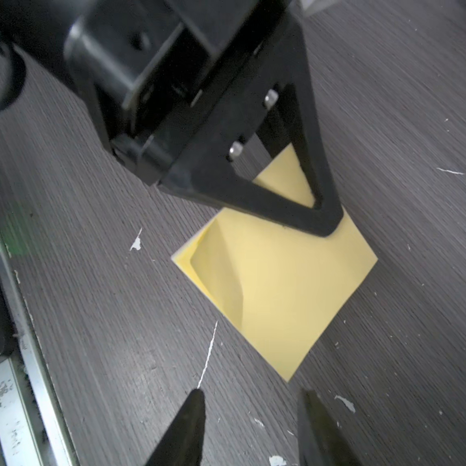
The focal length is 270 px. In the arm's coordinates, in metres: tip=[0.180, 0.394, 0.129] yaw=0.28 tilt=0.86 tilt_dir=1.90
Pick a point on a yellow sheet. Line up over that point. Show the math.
Yellow sheet: at (279, 278)
Where the gripper would land: (265, 384)
Offset right in the picture ≈ 0.009 m
Offset up in the picture ≈ 0.044 m
Picture right, in the arm's axes = (cos(yaw), sin(yaw)) = (cos(0.28), sin(0.28)) = (0.961, 0.276)
Picture up, in the arm's axes = (-sin(yaw), cos(yaw)) = (-0.276, 0.961)
Move = offset right * picture right + offset up * picture up = 0.009 * (0.961, 0.276) + 0.044 * (-0.276, 0.961) = (-0.003, 0.045) m
New position = tip + move = (0.180, 0.394) + (-0.003, 0.045) = (0.177, 0.439) m
Length of the move = sqrt((-0.003)^2 + 0.045^2) = 0.045 m
Lined up before the move (within 0.02 m)? 0.045 >= 0.02, so no
